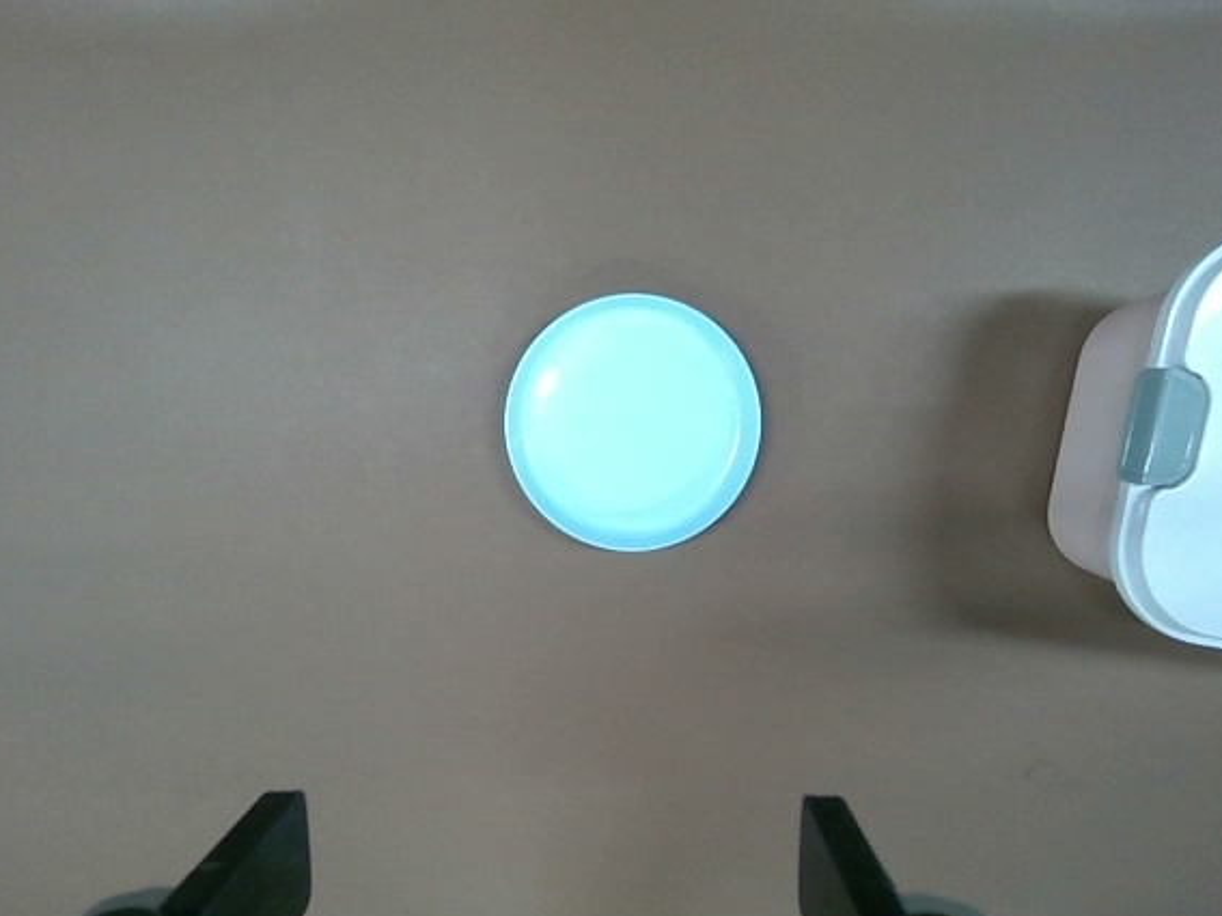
Question: Determine whether the blue plate is narrower than 40 cm. Answer yes or no.
Answer: Yes

Question: Looking at this photo, what's the depth of the blue plate, in centimeters? Leave out the unit.
Answer: 61.2

